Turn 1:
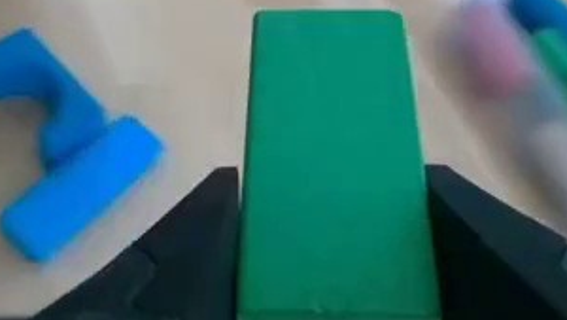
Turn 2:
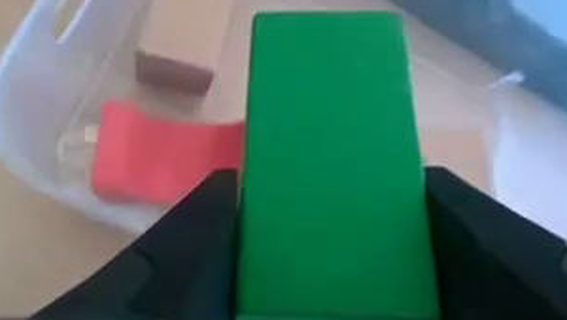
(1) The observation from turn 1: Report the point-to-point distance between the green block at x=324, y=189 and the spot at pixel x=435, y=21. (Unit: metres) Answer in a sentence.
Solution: The straight-line distance between the green block at x=324, y=189 and the spot at pixel x=435, y=21 is 0.335 m.
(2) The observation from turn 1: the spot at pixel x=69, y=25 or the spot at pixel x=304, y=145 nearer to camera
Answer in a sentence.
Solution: From the camera's viewpoint, the closer of the spot at pixel x=69, y=25 and the spot at pixel x=304, y=145 is the spot at pixel x=304, y=145.
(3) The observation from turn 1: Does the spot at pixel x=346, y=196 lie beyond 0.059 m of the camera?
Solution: yep
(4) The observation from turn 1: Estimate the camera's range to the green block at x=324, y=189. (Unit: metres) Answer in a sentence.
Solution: From the look of it, the green block at x=324, y=189 is 0.099 m from the camera.
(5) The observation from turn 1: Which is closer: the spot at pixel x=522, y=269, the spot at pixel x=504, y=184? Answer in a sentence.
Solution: Between the spot at pixel x=522, y=269 and the spot at pixel x=504, y=184, the lens is nearest to the spot at pixel x=522, y=269.
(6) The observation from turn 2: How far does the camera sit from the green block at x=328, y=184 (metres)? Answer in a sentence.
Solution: The depth of the green block at x=328, y=184 is 0.100 m.
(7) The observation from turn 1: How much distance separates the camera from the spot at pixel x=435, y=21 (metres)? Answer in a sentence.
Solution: Along the camera's viewing axis, the spot at pixel x=435, y=21 is 0.405 m out.
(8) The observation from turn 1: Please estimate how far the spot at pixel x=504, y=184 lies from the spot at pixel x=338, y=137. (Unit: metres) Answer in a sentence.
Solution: The direct distance between the spot at pixel x=504, y=184 and the spot at pixel x=338, y=137 works out to 0.275 m.
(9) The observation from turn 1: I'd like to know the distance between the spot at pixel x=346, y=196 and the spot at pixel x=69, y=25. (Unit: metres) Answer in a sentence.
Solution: The real-world distance between the spot at pixel x=346, y=196 and the spot at pixel x=69, y=25 is approximately 0.271 m.
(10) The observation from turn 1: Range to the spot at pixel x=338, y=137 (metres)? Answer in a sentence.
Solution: From the look of it, the spot at pixel x=338, y=137 is 0.104 m from the camera.
